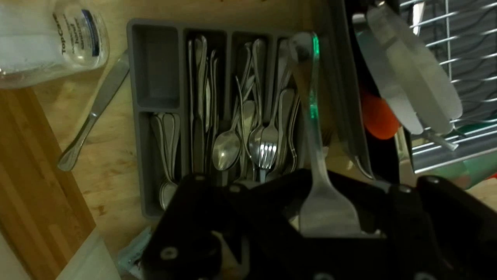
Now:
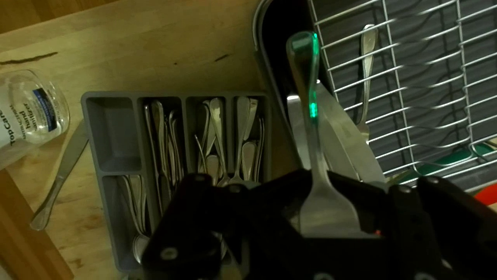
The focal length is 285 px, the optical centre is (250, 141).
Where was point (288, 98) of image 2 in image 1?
[354, 17]
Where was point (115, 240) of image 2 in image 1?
[144, 183]
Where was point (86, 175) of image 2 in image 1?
[119, 116]
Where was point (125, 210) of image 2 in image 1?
[155, 155]
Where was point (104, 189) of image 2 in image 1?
[139, 126]
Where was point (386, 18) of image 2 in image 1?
out of view
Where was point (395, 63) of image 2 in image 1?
[449, 11]
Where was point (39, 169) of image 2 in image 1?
[72, 105]
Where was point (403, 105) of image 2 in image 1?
[450, 57]
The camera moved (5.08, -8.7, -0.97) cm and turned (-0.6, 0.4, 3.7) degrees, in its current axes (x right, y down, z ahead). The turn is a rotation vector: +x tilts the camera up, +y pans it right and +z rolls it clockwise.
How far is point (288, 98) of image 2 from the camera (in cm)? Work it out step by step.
Same point in image 1: (354, 17)
Lens distortion: small
Without the rotation = (354, 17) rotated by (0.6, -0.4, -3.7) degrees = (344, 7)
Disparity in y = 7 - 98 = -91 px
Pixels from centre = 7 - 141 = -134 px
Depth = (focal length * move down - pixels from centre * move ahead) / disparity = (285 * (-8.7) - (-134) * (-0.97)) / (-91) = (-2479.5 - 129.98) / (-91) = -2609.48 / (-91) = 28.7 cm
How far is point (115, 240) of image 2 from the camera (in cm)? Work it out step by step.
Same point in image 1: (144, 183)
Lens distortion: small
Without the rotation = (144, 183) rotated by (0.6, -0.4, -3.7) degrees = (145, 187)
Disparity in y = 187 - 240 = -53 px
Pixels from centre = 187 - 141 = 46 px
Depth = (focal length * move down - pixels from centre * move ahead) / disparity = (285 * (-8.7) - 46 * (-0.97)) / (-53) = (-2479.5 - (-44.62)) / (-53) = -2434.88 / (-53) = 45.9 cm
